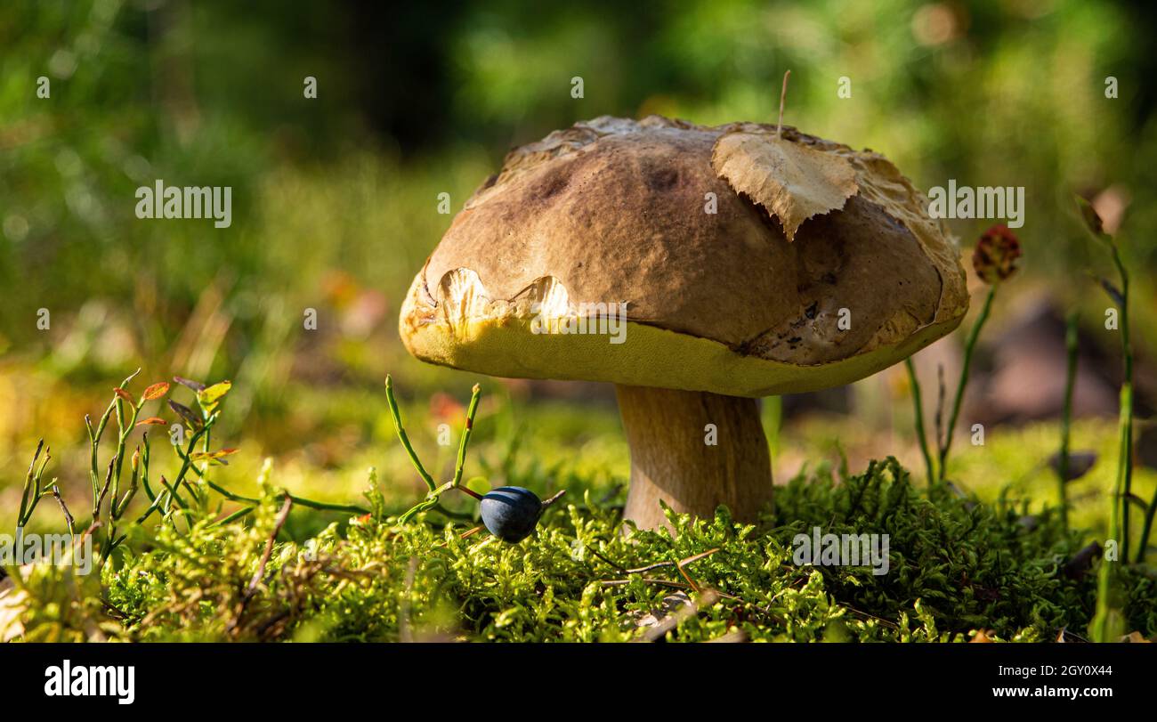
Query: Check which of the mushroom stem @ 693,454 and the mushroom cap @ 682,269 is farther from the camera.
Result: The mushroom stem.
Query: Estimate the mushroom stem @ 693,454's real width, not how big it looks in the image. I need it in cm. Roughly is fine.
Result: 3 centimeters.
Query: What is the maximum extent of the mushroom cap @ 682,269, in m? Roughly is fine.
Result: 0.09 meters.
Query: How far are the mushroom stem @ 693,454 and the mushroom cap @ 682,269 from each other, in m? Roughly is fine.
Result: 0.05 meters.
